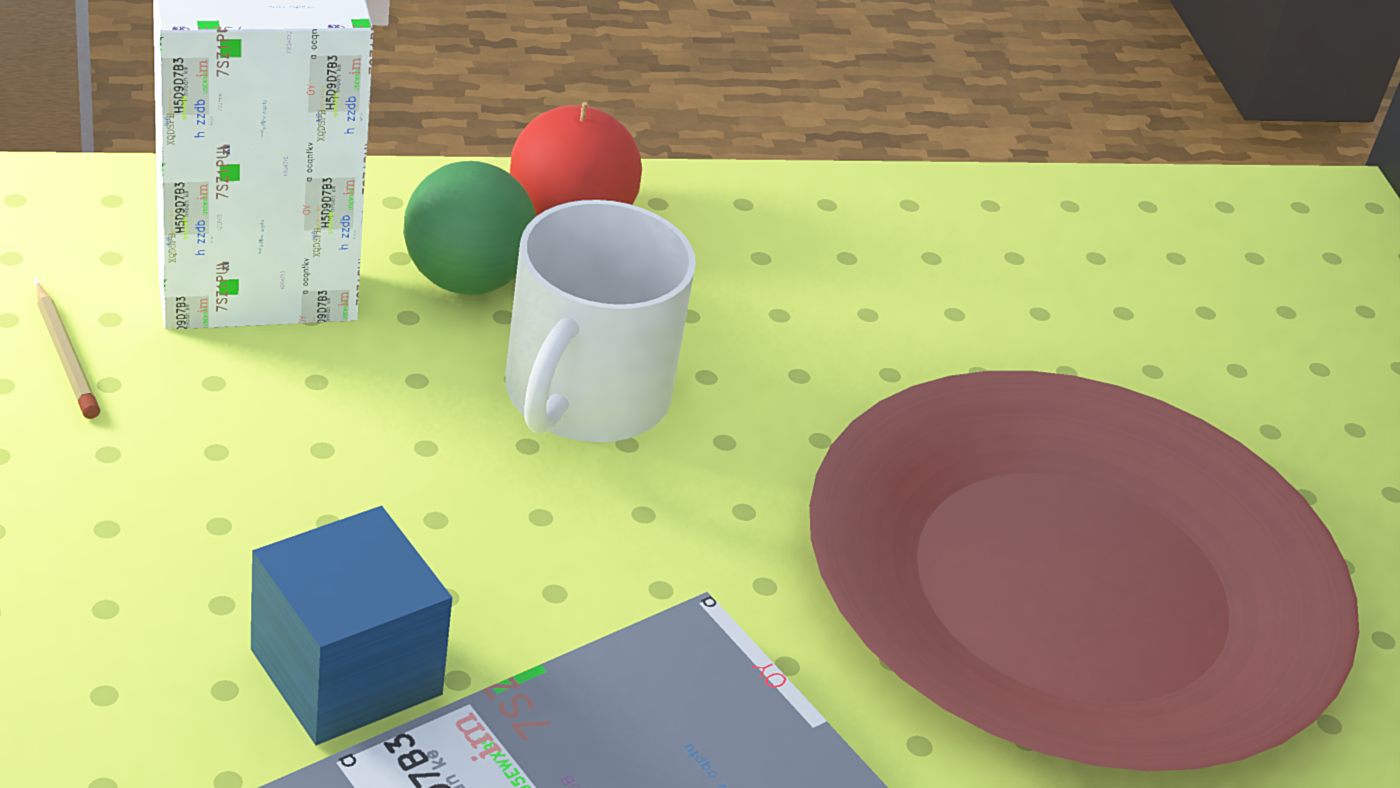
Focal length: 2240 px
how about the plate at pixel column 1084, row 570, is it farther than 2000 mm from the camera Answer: nope
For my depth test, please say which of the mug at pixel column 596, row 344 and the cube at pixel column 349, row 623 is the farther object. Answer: the mug
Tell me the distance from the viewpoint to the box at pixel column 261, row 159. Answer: 1027 mm
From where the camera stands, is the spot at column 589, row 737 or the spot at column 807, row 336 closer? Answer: the spot at column 589, row 737
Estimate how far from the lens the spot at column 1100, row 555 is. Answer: 1047 mm
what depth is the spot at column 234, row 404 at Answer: 1046 mm
